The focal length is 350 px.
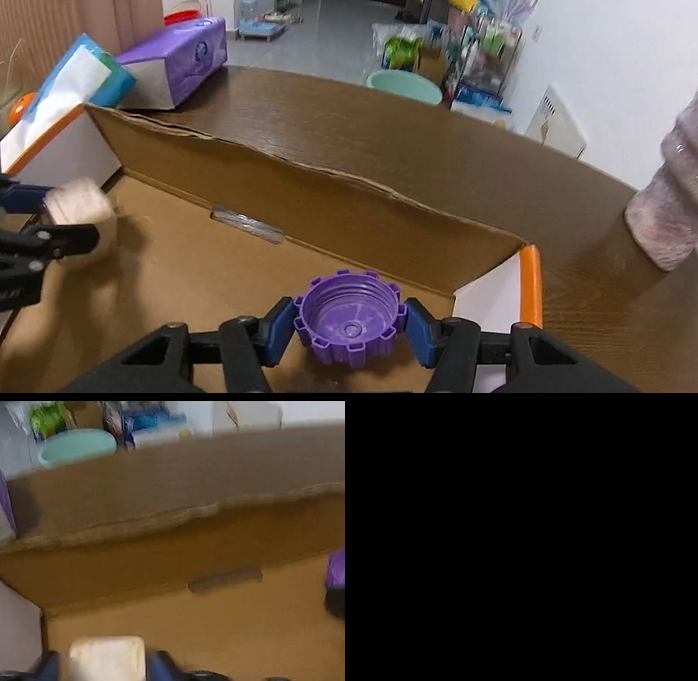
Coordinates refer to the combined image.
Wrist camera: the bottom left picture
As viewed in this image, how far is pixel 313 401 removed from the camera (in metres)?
0.89

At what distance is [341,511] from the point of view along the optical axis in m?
0.25

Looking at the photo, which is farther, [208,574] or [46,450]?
[46,450]

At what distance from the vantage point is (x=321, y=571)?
260 mm

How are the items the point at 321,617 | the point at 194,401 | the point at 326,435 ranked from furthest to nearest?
the point at 194,401 → the point at 326,435 → the point at 321,617

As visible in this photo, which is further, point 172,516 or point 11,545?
point 172,516

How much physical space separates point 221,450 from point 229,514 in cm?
21.6

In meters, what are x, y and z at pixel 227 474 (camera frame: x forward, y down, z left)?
(0.366, -0.072, -0.061)

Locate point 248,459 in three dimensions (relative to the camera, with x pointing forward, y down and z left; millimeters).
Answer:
(393, -96, -91)

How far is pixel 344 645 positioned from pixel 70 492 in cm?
28.4

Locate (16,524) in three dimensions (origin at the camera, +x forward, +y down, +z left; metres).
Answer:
(0.302, -0.017, 0.145)

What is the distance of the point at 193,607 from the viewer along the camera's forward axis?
23.1 cm

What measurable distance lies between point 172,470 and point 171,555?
0.561 ft

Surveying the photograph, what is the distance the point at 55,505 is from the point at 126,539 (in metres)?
0.15

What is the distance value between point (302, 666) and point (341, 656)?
0.03m

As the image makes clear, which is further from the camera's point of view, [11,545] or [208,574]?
[208,574]

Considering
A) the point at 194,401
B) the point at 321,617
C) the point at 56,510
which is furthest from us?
the point at 194,401

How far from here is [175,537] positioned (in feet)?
0.69

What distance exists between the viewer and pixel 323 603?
0.773ft

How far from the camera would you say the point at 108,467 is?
0.38m

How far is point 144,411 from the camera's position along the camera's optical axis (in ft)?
5.93

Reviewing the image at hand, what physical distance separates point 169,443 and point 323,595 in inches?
10.37

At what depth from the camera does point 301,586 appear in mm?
247
